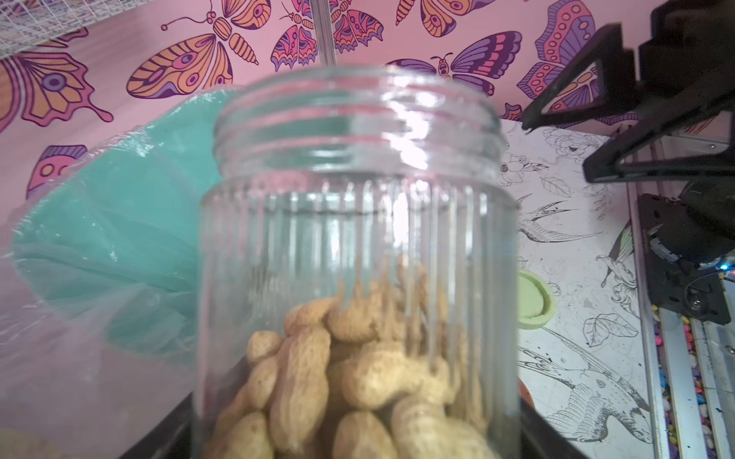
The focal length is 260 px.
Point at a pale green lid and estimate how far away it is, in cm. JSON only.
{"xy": [537, 300], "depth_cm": 35.6}
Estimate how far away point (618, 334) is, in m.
0.328
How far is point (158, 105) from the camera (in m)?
0.439
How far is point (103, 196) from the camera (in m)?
0.209
